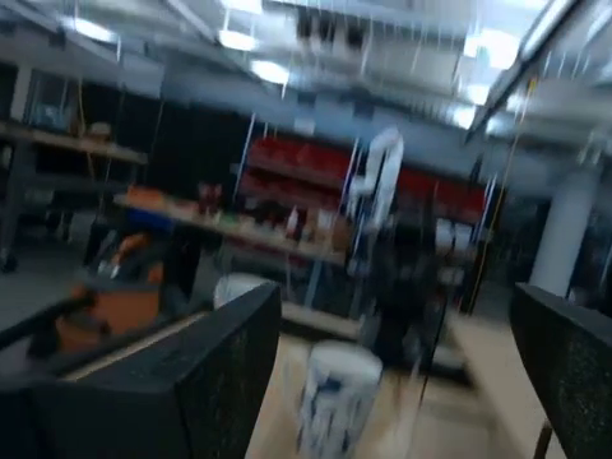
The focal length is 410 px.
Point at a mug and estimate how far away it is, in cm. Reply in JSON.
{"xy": [343, 369], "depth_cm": 43.9}
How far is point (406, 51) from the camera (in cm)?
372.4
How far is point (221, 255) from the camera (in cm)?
357.4
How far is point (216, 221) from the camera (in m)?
2.924
